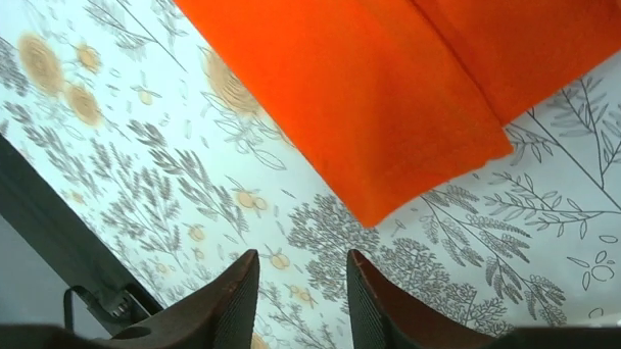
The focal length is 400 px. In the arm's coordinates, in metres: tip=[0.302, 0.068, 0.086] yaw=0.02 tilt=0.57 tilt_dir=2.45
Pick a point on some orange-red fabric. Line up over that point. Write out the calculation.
Orange-red fabric: at (392, 64)
Going straight down, the gripper lands at: (359, 189)
Offset right in the image ≈ 0.010 m
Offset up in the image ≈ 0.060 m
Image right, in the arm's axes = (cos(yaw), sin(yaw)) = (cos(0.02), sin(0.02)) = (1.000, 0.020)
Image up, in the arm's axes = (-sin(yaw), cos(yaw)) = (-0.020, 1.000)
Move = offset right × image right + offset up × image up = 0.010 × (1.000, 0.020) + 0.060 × (-0.020, 1.000) = (0.009, 0.060) m
Target = tip + move = (0.302, 0.068) + (0.009, 0.060) = (0.311, 0.128) m
Distance to move = √(0.009² + 0.060²) = 0.061 m
Lined up to begin with (within 0.02 m)? 0.061 ≥ 0.02, so no
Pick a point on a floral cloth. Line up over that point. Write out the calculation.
Floral cloth: at (102, 84)
Going straight down, the gripper lands at: (359, 189)
Offset right in the image ≈ -0.182 m
Offset up in the image ≈ 0.033 m
Image right, in the arm's axes = (cos(yaw), sin(yaw)) = (cos(0.02), sin(0.02)) = (1.000, 0.020)
Image up, in the arm's axes = (-sin(yaw), cos(yaw)) = (-0.020, 1.000)
Move = offset right × image right + offset up × image up = -0.182 × (1.000, 0.020) + 0.033 × (-0.020, 1.000) = (-0.183, 0.029) m
Target = tip + move = (0.302, 0.068) + (-0.183, 0.029) = (0.119, 0.097) m
Distance to move = √((-0.183)² + 0.029²) = 0.185 m
Lined up to begin with (within 0.02 m)? 0.185 ≥ 0.02, so no
